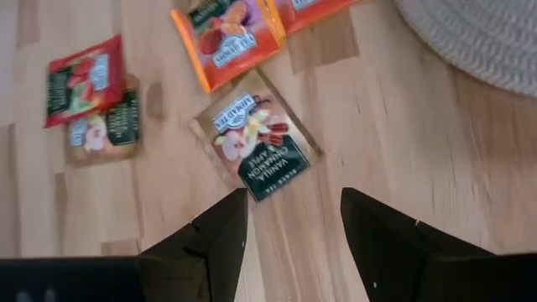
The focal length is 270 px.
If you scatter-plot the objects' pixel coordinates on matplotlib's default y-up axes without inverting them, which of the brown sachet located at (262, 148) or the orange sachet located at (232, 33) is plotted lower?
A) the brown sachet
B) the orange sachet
B)

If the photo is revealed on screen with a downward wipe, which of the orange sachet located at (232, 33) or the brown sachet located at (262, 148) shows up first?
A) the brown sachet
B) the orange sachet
B)

